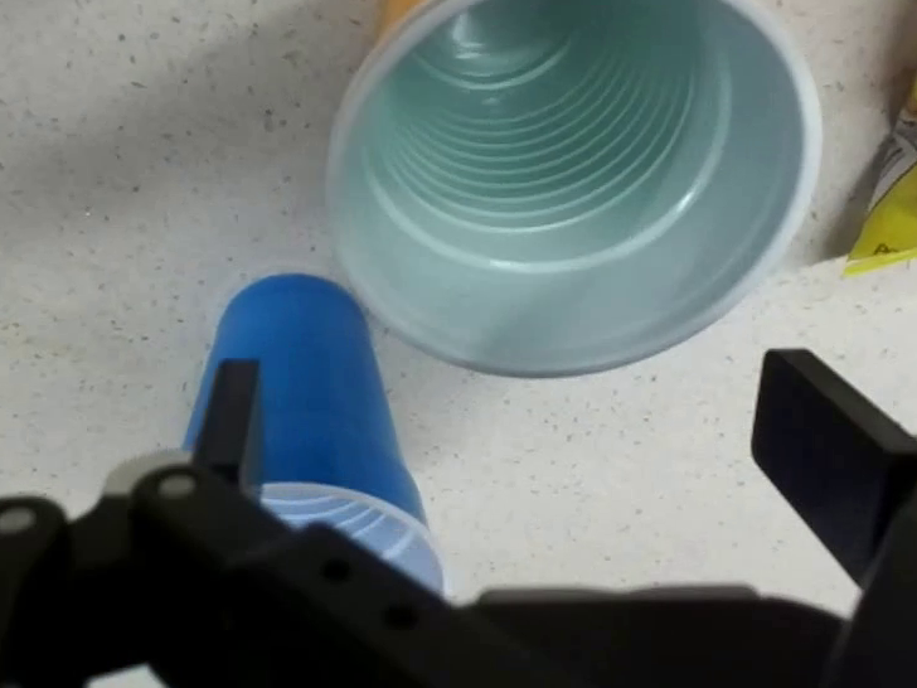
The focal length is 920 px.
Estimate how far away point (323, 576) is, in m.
0.091
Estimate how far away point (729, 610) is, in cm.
9.4
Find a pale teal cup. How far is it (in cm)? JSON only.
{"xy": [554, 160], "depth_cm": 23.9}
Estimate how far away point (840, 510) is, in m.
0.134
